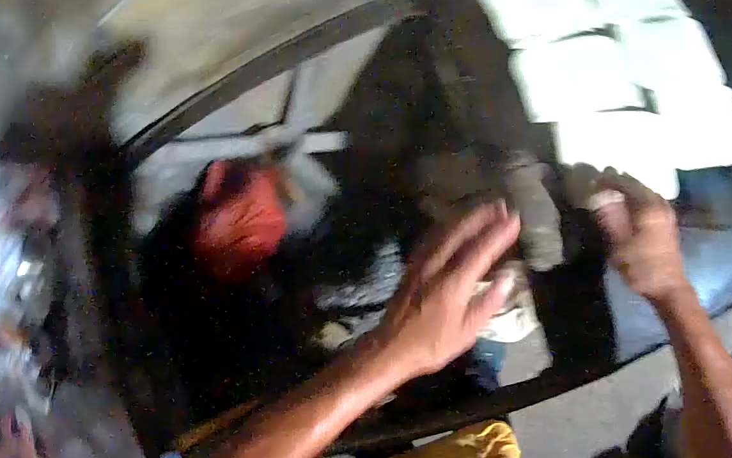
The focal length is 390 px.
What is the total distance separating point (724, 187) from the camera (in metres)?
0.354

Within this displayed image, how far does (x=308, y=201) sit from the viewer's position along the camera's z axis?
40.10 inches

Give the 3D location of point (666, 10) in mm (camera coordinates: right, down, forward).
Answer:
(437, -335, 392)

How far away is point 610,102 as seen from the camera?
0.415 m

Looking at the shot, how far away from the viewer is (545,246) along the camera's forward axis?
0.395 meters

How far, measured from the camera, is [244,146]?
845 millimetres

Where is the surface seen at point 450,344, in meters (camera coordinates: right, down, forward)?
(0.069, 0.097, 0.314)

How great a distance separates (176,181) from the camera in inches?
37.93

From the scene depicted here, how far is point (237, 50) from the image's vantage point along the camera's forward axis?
1.842 feet

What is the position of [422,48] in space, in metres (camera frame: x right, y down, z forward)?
(0.098, -0.337, 0.677)

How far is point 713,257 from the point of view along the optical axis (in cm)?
36.1

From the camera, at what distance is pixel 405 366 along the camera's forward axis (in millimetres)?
314
